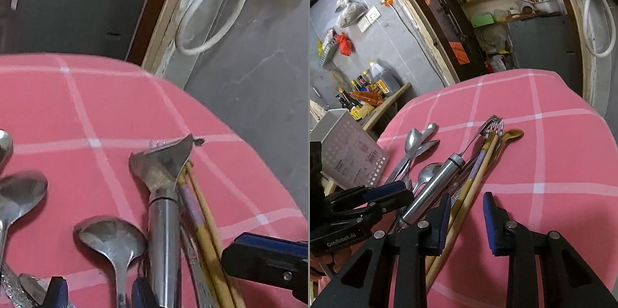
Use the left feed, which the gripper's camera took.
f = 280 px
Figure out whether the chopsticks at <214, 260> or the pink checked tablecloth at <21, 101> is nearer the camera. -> the chopsticks
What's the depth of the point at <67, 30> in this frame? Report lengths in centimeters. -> 98.3 cm
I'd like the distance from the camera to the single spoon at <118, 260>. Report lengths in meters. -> 0.137 m
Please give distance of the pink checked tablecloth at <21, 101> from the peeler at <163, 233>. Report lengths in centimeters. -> 16.7 cm
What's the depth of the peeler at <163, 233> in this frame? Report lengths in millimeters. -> 149 mm
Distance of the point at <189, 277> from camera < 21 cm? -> yes
